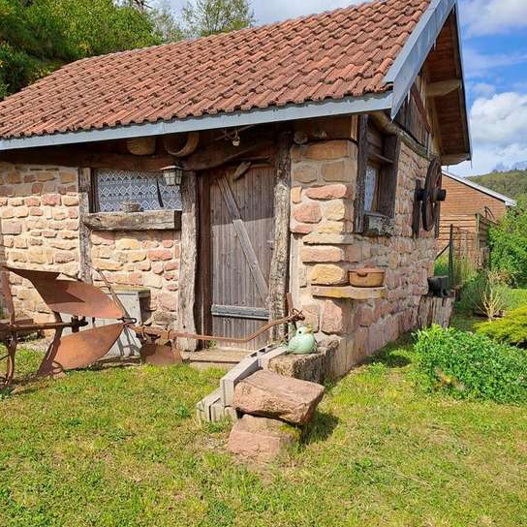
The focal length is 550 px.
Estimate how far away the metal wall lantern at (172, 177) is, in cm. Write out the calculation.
Endpoints: (172, 165), (172, 187)
Physical size ≈ 24.4 cm
Size in the image = 187 - 165 = 22 px
Distance from the camera = focal length · physical size / size in the image = 550 · 24.4 / 22 = 610.0 cm
